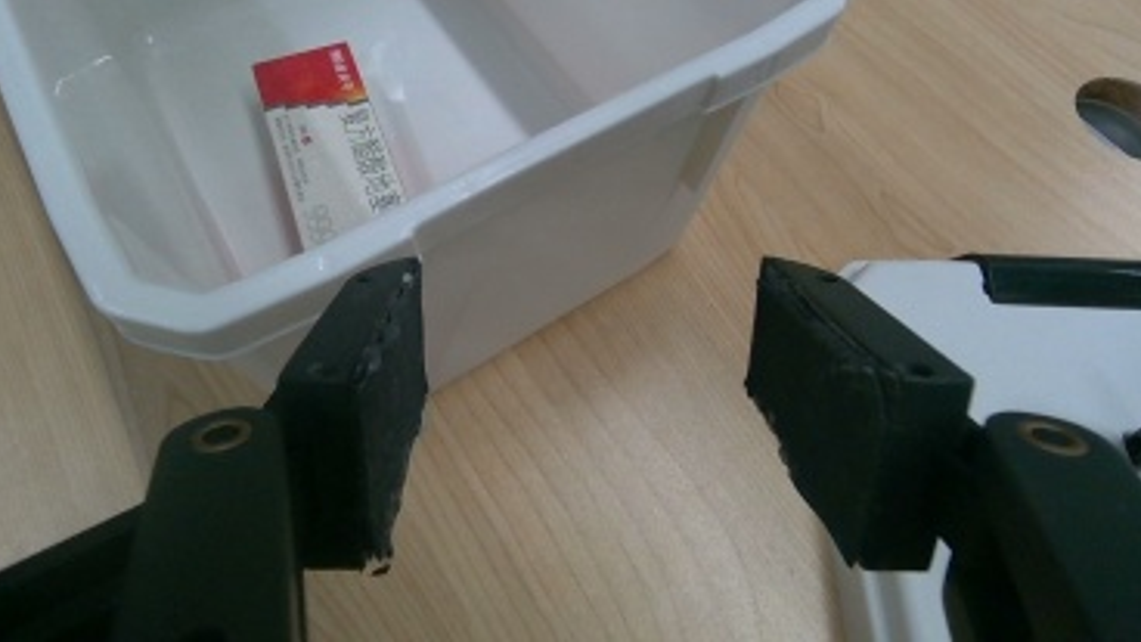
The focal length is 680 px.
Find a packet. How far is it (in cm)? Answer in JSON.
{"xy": [333, 144], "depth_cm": 25.5}
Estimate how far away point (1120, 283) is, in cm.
24.0
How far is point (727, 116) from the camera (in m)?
0.174
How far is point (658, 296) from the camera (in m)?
0.261
